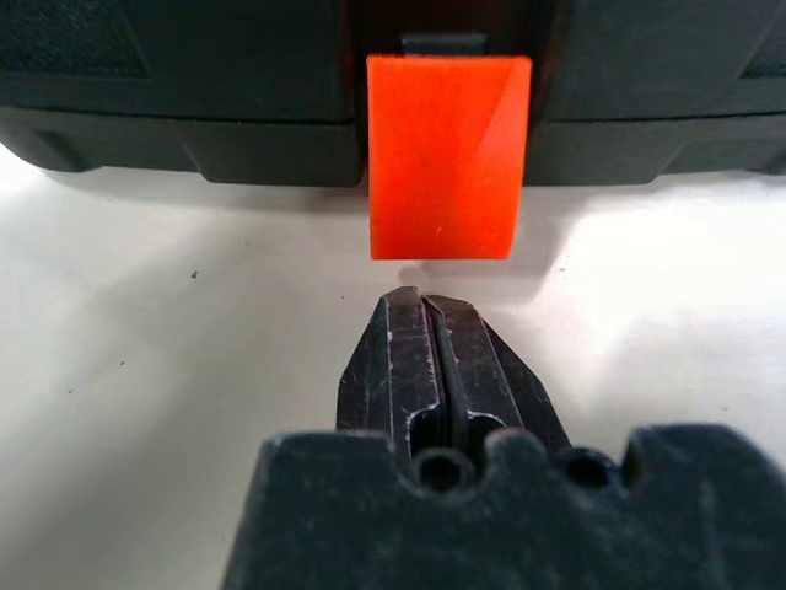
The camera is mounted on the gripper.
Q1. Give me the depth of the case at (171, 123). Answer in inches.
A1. I'd estimate 3.8 in.

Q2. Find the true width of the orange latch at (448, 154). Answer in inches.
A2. Around 1.0 in across.

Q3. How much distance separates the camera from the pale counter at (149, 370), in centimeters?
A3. Looks like 10.3 cm.

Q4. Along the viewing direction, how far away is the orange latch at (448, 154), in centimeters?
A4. The depth is 8.0 cm.

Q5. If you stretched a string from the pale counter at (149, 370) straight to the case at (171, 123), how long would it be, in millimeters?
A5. My estimate is 51 mm.

